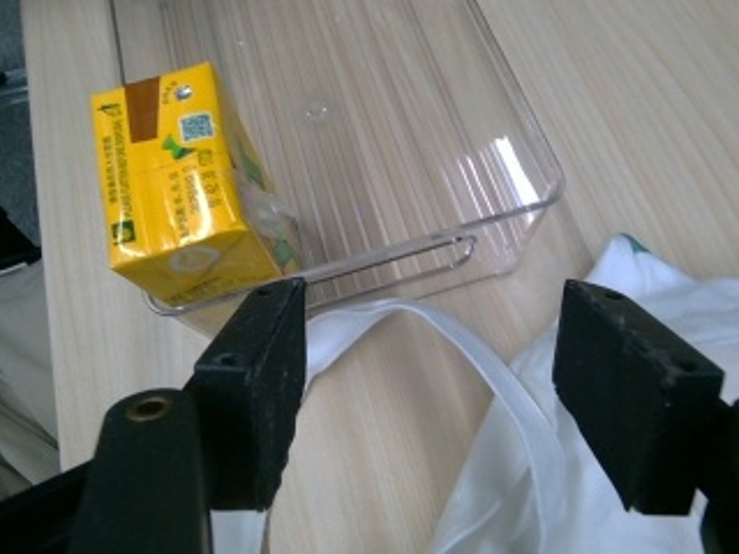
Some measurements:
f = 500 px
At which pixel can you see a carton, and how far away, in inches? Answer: (181, 195), 5.7 inches
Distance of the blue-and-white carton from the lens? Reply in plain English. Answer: This photo doesn't show any blue-and-white carton.
